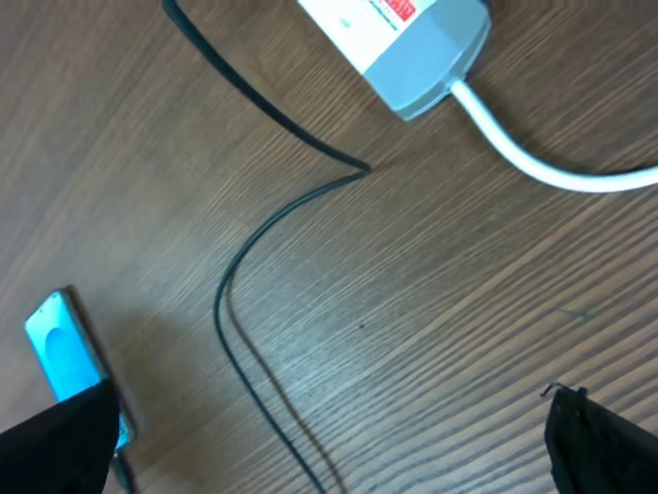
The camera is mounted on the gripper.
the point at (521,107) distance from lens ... 0.225 m
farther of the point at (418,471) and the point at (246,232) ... the point at (246,232)
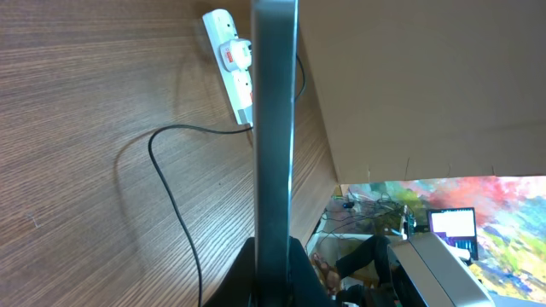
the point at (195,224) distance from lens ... 0.424 m
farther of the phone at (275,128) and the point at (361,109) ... the point at (361,109)
